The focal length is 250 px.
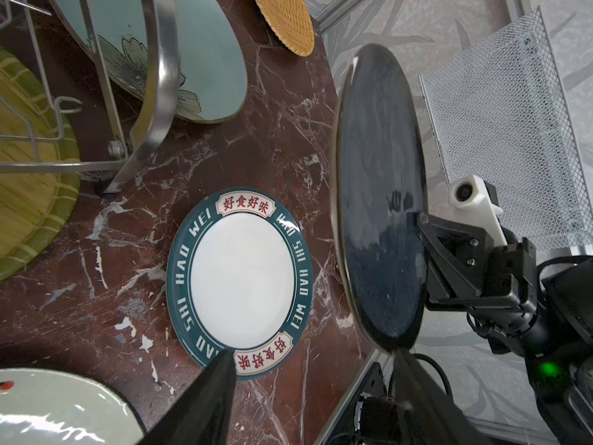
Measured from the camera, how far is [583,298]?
204 mm

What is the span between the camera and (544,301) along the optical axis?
22.8 centimetres

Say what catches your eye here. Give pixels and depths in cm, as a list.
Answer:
- teal-rimmed white plate (239, 283): 29.9 cm

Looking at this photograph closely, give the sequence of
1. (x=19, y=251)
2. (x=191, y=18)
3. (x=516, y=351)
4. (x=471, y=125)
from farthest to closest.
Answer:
(x=471, y=125)
(x=191, y=18)
(x=516, y=351)
(x=19, y=251)

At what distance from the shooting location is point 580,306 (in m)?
0.205

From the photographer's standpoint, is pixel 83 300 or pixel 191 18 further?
pixel 191 18

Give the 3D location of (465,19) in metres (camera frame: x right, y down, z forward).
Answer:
(0.346, -0.387, 0.482)

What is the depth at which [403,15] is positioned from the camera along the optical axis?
1.795 feet

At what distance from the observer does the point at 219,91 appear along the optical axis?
32.7 cm

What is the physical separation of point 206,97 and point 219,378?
1.013ft

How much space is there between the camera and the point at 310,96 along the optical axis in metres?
0.516

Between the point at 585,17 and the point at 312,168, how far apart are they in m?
0.520

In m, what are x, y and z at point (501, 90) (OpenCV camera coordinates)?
(0.394, -0.237, 0.447)

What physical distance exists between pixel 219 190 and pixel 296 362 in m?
0.238

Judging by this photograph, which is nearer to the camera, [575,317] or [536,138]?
[575,317]

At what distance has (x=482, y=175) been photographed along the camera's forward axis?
49.4 cm

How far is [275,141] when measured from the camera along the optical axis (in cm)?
40.6

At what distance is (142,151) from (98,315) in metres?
0.131
